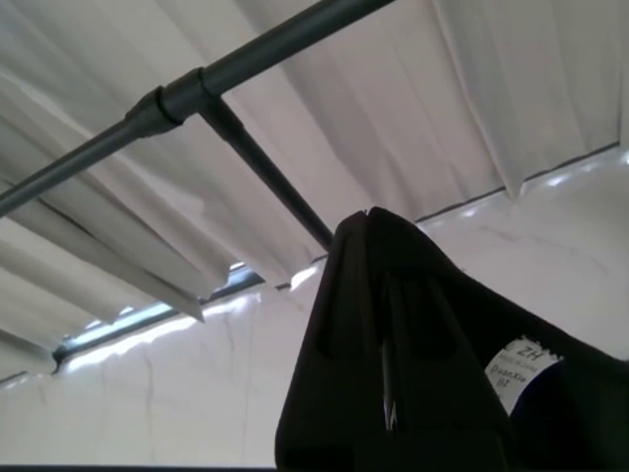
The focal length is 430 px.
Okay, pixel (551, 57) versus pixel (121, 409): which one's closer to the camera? Pixel (551, 57) is nearer.
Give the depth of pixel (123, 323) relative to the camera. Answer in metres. Pixel (123, 323) sits about 2.07 meters away.
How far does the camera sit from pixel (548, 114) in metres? Depth: 1.25 meters.
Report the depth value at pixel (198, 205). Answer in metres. Around 1.38 meters.
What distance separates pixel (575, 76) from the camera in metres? The depth is 1.17 meters.
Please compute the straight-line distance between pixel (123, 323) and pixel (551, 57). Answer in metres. I'd say 2.05 meters.
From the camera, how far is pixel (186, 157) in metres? It's 1.31 meters away.
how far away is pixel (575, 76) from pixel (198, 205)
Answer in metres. Best guess: 1.20 meters.
